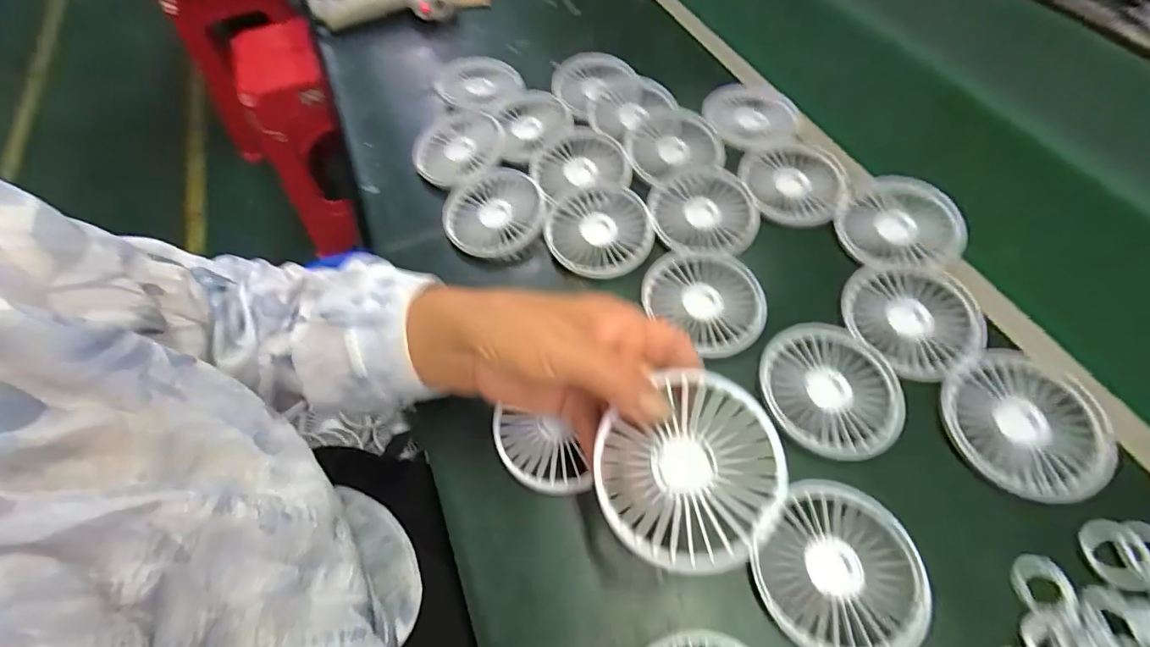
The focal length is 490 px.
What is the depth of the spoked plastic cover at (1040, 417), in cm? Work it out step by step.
Endpoints: (942, 383), (1113, 476)
Real span ~ 12.1 cm
Span in pixels = sqrt((1113 - 942)**2 + (476 - 383)**2) = 195 px
Depth = focal length * real span / span in pixels = 490 * 12.1 / 195 = 30.4 cm
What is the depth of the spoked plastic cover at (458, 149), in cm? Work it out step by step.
Endpoints: (415, 169), (500, 124)
Real span ~ 9.3 cm
Span in pixels = sqrt((500 - 415)**2 + (169 - 124)**2) = 96 px
Depth = focal length * real span / span in pixels = 490 * 9.3 / 96 = 47.5 cm
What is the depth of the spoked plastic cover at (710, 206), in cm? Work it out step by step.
Endpoints: (648, 209), (759, 209)
Real span ~ 9.4 cm
Span in pixels = 759 - 648 = 111 px
Depth = focal length * real span / span in pixels = 490 * 9.4 / 111 = 41.5 cm
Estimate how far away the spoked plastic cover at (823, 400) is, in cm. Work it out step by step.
Endpoints: (761, 391), (903, 392)
Real span ~ 9.4 cm
Span in pixels = sqrt((903 - 761)**2 + (392 - 391)**2) = 142 px
Depth = focal length * real span / span in pixels = 490 * 9.4 / 142 = 32.4 cm
